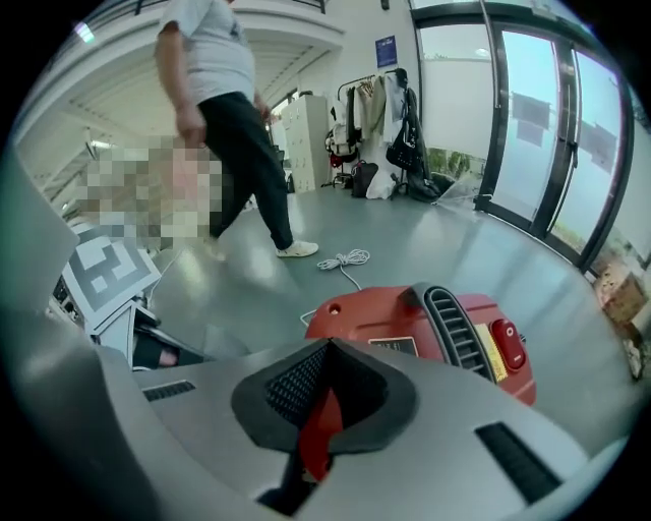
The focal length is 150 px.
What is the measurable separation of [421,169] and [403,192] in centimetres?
43.2

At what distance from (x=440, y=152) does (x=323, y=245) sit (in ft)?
7.011

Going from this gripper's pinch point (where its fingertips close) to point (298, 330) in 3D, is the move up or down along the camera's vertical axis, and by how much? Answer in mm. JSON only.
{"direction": "down", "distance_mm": 210}

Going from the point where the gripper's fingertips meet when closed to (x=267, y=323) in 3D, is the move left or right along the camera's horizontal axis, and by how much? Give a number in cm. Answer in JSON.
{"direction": "left", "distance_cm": 25.6}

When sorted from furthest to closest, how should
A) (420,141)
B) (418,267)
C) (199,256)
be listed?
(420,141) → (199,256) → (418,267)

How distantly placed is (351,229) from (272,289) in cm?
73.0

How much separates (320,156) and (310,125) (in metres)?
0.567

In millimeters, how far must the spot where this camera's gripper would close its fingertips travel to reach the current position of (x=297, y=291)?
629

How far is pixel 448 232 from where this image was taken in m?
1.066

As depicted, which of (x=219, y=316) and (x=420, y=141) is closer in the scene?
(x=219, y=316)

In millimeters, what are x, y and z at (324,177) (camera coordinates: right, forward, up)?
(-105, 2772, 1660)

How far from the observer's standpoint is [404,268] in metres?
0.786

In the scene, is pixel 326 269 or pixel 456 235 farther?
pixel 456 235

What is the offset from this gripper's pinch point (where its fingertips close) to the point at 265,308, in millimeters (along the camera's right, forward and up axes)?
(-280, 533, -154)

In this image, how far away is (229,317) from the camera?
601 millimetres

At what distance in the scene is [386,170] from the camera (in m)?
1.666

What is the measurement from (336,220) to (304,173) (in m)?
2.120

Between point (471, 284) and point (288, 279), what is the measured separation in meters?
0.985

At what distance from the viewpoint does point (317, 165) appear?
2551 mm

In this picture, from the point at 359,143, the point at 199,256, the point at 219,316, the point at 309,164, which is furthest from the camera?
the point at 309,164

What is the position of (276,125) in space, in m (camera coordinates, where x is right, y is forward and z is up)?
(-1.652, 3.617, 4.176)

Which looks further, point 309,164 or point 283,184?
point 309,164

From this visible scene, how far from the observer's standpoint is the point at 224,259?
947mm

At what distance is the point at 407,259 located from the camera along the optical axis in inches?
33.04

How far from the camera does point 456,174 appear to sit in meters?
1.564

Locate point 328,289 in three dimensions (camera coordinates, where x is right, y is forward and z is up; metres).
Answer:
(-0.011, 0.713, -0.127)

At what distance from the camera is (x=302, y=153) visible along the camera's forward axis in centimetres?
250.2
